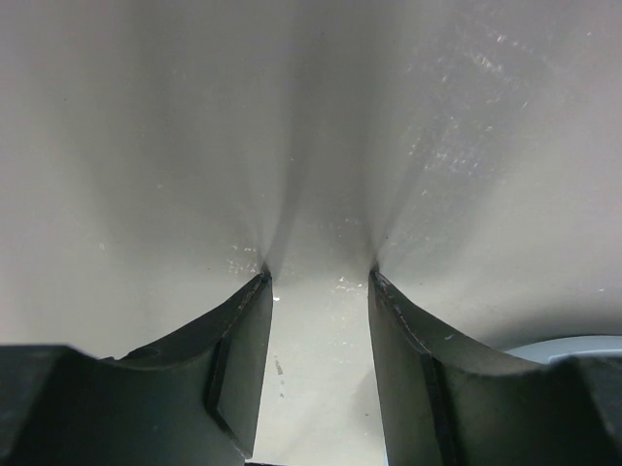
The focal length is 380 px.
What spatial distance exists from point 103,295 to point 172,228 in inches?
2.23

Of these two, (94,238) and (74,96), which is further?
(94,238)

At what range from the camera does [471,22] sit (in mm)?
87

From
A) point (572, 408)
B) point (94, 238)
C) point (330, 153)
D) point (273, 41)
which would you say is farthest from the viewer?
point (94, 238)

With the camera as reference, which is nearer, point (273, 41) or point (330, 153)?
point (273, 41)

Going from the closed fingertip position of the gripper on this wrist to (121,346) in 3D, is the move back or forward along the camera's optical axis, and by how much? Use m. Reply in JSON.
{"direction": "forward", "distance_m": 0.041}

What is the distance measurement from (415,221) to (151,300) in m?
0.115

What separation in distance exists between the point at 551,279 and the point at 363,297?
7.4cm

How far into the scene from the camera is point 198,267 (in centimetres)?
14.7

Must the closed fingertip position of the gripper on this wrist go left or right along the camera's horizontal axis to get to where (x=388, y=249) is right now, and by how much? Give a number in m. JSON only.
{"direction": "right", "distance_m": 0.025}

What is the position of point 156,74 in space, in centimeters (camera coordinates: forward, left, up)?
(9.6, 4.1, 4.1)

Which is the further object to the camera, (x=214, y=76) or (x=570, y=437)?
(x=214, y=76)

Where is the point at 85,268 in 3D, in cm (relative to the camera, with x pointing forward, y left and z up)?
(14.9, 9.2, -1.4)

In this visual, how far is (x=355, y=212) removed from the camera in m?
0.127

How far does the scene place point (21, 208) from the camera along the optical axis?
0.421 feet

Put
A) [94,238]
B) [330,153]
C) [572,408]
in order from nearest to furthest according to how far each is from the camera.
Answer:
[572,408], [330,153], [94,238]

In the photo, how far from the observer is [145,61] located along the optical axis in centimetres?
9.4

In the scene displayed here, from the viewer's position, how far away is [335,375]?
206 millimetres

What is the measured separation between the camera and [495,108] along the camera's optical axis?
0.101 meters

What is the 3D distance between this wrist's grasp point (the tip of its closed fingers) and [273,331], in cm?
4.4

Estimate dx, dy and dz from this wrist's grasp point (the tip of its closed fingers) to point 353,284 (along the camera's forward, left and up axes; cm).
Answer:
(0.3, -1.4, -0.1)

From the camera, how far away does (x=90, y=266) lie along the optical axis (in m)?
0.149

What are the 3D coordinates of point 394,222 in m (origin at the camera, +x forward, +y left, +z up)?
(0.129, -0.027, 0.004)

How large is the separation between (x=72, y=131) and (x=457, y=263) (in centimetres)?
13.5

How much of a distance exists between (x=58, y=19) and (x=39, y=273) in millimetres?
106

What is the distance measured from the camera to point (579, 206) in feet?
0.403

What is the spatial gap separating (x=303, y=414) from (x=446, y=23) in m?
0.231
